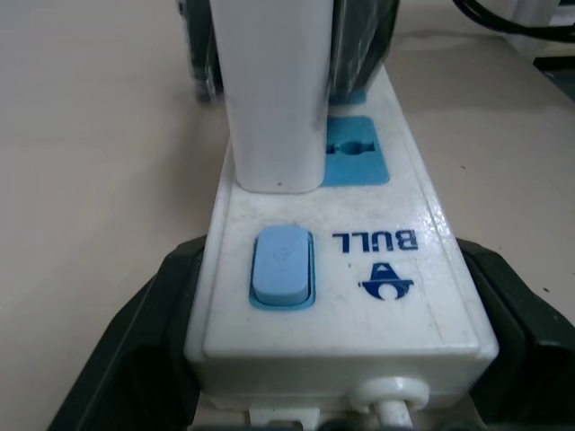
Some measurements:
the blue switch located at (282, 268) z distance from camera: 3 inches
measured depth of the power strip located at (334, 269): 3 inches
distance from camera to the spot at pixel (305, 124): 3 inches
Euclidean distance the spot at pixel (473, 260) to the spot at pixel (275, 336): 2 inches
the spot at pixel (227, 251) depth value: 3 inches
